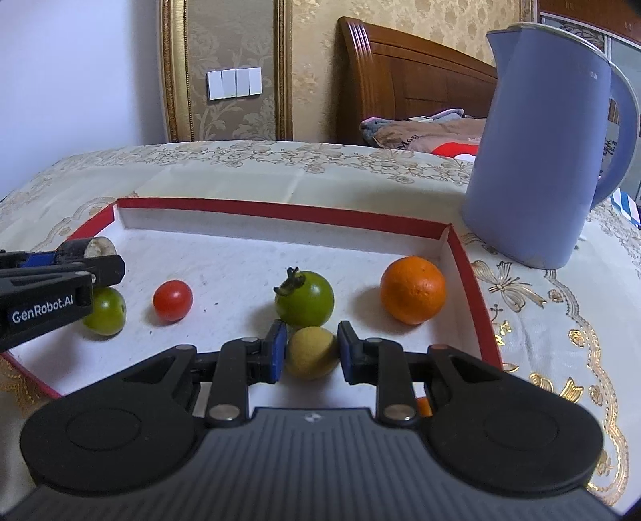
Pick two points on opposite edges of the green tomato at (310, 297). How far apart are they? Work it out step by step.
Real span ≈ 2.9 cm
Edges: (275, 297), (333, 297)
Span in pixels = 333 - 275 = 58 px
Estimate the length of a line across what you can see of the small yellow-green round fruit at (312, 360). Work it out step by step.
Real span ≈ 2.4 cm
Edges: (312, 326), (312, 379)
Span in pixels = 379 - 326 = 53 px
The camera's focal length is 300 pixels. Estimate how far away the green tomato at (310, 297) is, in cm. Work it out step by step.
Distance from the camera = focal length * real span / span in pixels = 300 * 2.9 / 58 = 15.0 cm
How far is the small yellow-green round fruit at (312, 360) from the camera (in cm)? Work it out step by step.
Distance from the camera = focal length * real span / span in pixels = 300 * 2.4 / 53 = 13.6 cm
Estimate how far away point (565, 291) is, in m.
0.21
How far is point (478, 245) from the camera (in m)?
0.26
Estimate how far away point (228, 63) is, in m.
0.74
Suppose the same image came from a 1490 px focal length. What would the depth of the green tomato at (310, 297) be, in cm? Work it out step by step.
Distance from the camera = focal length * real span / span in pixels = 1490 * 2.9 / 58 = 74.5 cm
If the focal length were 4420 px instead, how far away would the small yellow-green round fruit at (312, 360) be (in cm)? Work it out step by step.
Distance from the camera = focal length * real span / span in pixels = 4420 * 2.4 / 53 = 200.2 cm
